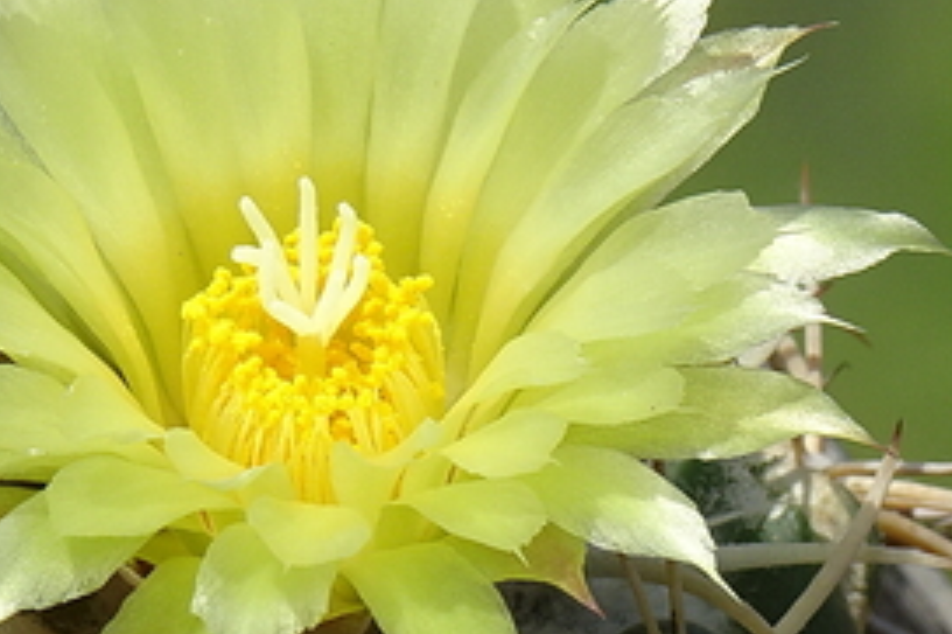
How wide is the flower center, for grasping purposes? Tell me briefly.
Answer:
Best guess: 0.4 in.
